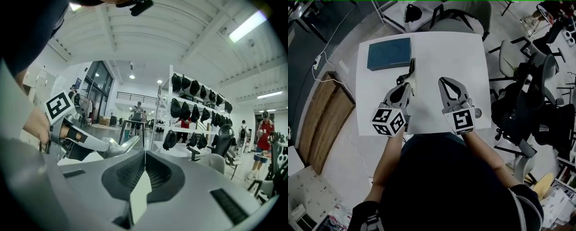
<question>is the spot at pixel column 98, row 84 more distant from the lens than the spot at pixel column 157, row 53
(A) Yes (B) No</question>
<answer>(A)</answer>
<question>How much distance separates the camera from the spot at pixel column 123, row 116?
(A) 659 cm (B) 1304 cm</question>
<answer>(A)</answer>
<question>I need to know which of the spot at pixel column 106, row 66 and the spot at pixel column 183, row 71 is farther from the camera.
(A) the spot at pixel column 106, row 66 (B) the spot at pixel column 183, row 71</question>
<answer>(A)</answer>
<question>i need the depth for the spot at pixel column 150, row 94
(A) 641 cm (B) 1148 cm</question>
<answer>(A)</answer>
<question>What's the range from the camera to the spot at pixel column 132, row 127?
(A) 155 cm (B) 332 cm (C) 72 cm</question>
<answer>(B)</answer>
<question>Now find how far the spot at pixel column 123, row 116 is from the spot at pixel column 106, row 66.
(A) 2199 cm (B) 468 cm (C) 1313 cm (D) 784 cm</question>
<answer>(B)</answer>
